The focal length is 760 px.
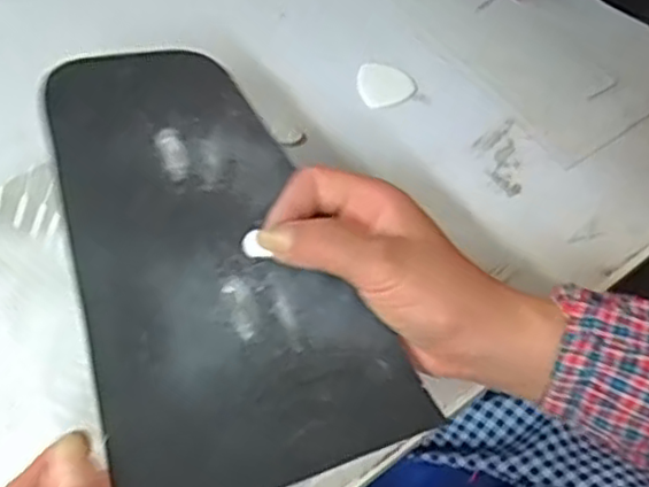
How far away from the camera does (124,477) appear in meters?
0.288

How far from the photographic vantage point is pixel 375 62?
0.575m

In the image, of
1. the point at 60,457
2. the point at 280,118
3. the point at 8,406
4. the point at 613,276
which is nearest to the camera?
the point at 60,457

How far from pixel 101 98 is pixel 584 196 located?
31.5 cm

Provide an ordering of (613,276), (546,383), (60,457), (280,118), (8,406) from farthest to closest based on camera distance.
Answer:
1. (280,118)
2. (613,276)
3. (8,406)
4. (546,383)
5. (60,457)

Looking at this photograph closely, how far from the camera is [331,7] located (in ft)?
1.954

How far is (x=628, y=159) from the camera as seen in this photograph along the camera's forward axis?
21.00 inches

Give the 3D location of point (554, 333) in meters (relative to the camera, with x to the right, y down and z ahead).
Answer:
(0.105, 0.041, 0.342)

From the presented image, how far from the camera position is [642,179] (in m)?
0.523

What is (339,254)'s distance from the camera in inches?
13.04

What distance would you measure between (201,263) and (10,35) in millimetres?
320

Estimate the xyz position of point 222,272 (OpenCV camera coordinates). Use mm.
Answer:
(-46, 13, 347)

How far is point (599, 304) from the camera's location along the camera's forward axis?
1.144 feet

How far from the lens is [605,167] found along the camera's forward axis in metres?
0.527

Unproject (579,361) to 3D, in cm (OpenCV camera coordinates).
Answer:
(11.6, 5.4, 34.0)

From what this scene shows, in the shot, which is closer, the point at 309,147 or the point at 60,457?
the point at 60,457

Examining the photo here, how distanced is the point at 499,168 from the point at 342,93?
0.128 m

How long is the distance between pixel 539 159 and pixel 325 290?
0.242 m

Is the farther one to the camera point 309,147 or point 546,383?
point 309,147

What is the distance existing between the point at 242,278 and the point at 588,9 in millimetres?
431

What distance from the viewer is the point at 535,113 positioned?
1.798 ft

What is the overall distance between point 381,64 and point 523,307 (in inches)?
11.26
